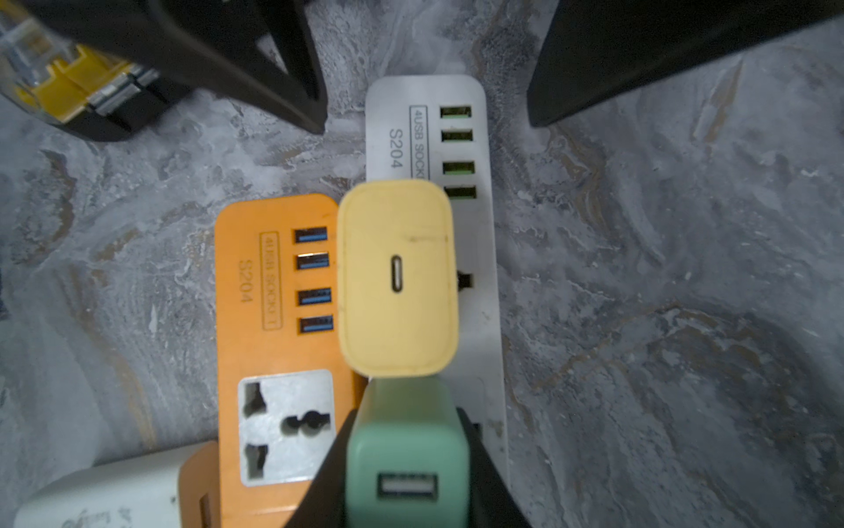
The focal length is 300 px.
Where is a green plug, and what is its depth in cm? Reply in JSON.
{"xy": [406, 438], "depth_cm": 6.4}
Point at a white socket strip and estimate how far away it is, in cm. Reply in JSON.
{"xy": [475, 319], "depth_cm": 11.4}
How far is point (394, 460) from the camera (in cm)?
6.3
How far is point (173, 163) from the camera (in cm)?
13.7
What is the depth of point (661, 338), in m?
0.138
